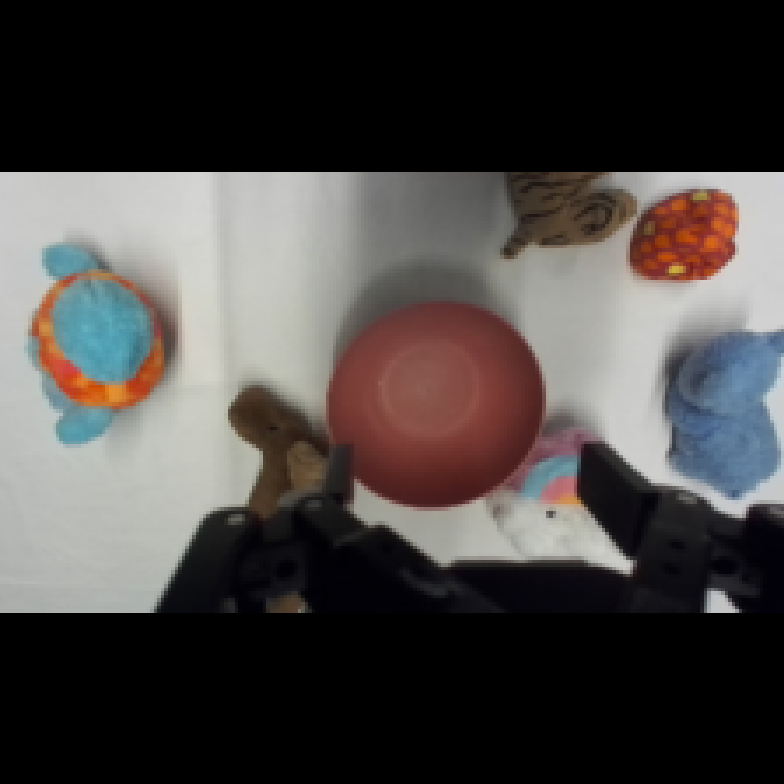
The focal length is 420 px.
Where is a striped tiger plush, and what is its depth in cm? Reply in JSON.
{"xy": [554, 208], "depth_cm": 30.2}
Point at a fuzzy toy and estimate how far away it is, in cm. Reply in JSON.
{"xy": [96, 344], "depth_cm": 32.1}
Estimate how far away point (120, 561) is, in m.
0.449
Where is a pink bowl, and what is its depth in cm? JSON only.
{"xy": [435, 407], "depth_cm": 39.3}
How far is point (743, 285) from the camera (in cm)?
36.8
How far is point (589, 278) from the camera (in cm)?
36.6
